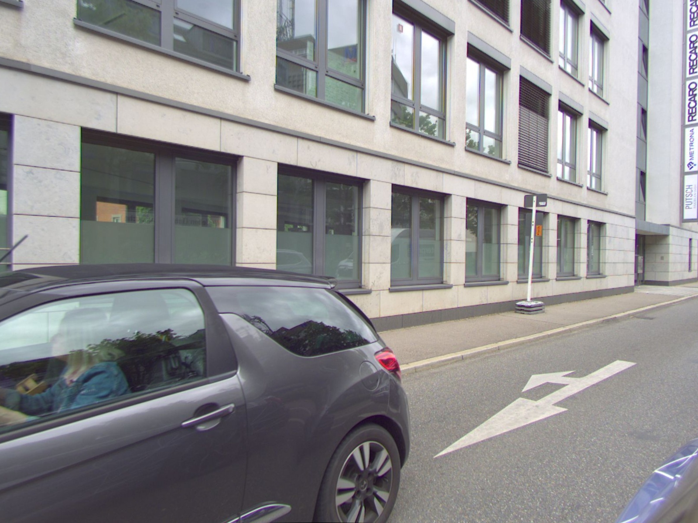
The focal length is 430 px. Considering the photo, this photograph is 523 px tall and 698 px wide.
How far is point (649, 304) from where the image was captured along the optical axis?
566 inches

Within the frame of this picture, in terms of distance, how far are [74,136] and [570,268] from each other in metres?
15.2

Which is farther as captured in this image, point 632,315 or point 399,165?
point 632,315

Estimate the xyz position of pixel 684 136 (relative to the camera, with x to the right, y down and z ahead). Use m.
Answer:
(19.40, -6.99, 26.42)

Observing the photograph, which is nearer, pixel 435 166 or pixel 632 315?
pixel 435 166

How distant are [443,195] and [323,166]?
3.80 metres

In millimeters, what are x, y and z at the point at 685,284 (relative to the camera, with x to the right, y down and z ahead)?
(18168, 1175, 24772)

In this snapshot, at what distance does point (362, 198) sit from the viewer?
26.8 ft

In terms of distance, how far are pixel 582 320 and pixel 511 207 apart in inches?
127

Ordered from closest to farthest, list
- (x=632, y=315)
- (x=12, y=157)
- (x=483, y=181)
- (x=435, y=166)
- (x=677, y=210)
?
(x=12, y=157) → (x=435, y=166) → (x=483, y=181) → (x=632, y=315) → (x=677, y=210)

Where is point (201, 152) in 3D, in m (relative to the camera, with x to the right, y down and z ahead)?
(-2.06, -1.47, 5.91)

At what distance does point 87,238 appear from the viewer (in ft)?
16.3

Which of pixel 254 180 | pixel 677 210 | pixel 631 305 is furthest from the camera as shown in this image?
pixel 677 210

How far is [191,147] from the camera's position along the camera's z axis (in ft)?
18.8

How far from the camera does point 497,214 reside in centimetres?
1209

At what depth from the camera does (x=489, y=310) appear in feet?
36.3

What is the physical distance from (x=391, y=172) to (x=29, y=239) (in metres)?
6.03

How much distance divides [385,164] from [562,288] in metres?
9.01

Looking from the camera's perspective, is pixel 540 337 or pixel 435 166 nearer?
pixel 540 337

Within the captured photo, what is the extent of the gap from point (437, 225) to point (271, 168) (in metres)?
4.99

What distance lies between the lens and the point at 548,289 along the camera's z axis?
13.6 metres

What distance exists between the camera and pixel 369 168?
8.00m

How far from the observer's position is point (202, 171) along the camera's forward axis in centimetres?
838
